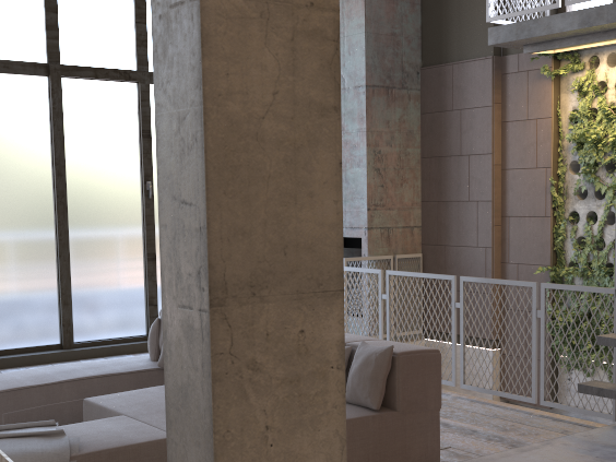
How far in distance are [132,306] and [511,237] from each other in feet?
13.9

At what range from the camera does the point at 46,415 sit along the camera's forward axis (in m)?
6.55

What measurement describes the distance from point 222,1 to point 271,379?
3.96ft

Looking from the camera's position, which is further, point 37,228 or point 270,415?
point 37,228

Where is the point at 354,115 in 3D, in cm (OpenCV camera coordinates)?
(53, -129, 1086)

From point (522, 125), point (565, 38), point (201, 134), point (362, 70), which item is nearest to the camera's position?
point (201, 134)

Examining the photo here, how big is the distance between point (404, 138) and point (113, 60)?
10.8 ft

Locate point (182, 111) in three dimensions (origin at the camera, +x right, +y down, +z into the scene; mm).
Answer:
(-392, -373, 3115)

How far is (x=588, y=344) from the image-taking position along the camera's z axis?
30.2ft

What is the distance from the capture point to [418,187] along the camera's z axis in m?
11.1

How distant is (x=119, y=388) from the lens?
22.4 ft

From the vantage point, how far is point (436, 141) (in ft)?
35.8

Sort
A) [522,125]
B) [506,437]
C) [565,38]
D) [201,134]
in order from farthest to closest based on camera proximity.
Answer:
1. [522,125]
2. [565,38]
3. [506,437]
4. [201,134]

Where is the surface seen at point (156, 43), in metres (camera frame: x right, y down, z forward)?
(-0.49, -0.61, 3.24)

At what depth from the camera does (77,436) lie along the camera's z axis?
497 centimetres

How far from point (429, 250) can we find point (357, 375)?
5881 mm

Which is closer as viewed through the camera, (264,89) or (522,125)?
(264,89)

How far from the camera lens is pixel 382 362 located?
5239 mm

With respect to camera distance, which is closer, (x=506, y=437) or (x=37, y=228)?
(x=506, y=437)

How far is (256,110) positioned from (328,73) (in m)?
0.31

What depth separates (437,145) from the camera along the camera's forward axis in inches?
429

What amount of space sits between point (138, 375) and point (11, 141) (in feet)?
13.3

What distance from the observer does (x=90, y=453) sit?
4.70 metres
